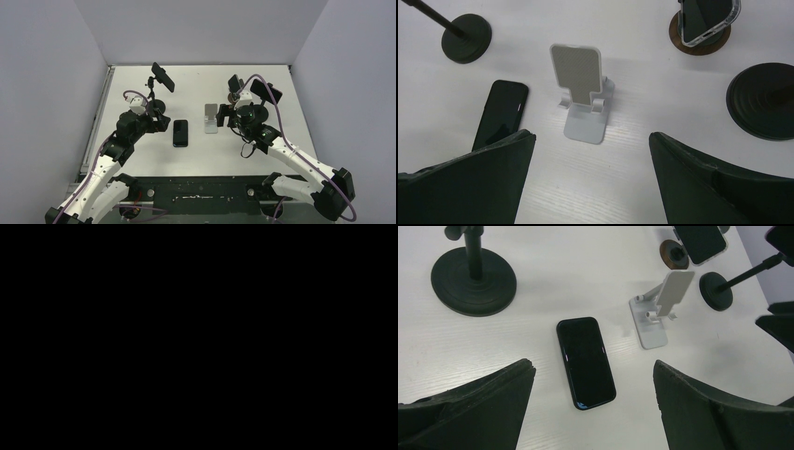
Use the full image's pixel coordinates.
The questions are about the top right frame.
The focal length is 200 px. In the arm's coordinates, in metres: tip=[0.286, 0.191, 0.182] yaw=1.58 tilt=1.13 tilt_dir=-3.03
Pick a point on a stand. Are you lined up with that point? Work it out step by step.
Stand: pixel (582, 89)
Where the gripper would land if lowered straight down: (616, 149)
Error right in the image: about -0.036 m
Error up in the image: about 0.077 m
Image right, in the arm's axes = (cos(yaw), sin(yaw)) = (cos(1.58), sin(1.58)) = (-0.009, 1.000)
Image up, in the arm's axes = (-sin(yaw), cos(yaw)) = (-1.000, -0.009)
Move = error right * image right + error up * image up = -0.036 * (-0.009, 1.000) + 0.077 * (-1.000, -0.009) = (-0.077, -0.037) m
Goal = tip + move = (0.286, 0.191) + (-0.077, -0.037) = (0.209, 0.154) m
Distance to move = sqrt((-0.077)^2 + (-0.037)^2) = 0.085 m
Lined up (within 0.02 m)? 0.085 >= 0.02, so no
